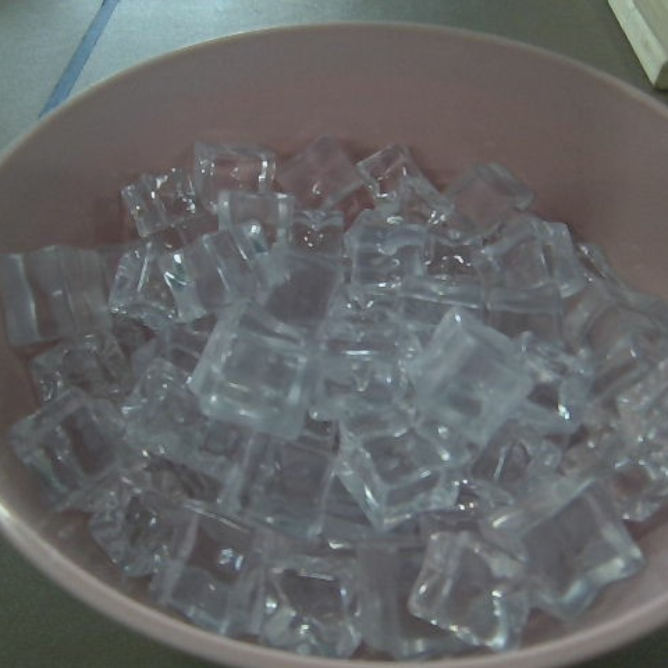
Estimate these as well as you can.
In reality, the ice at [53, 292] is thirty millimetres wide.
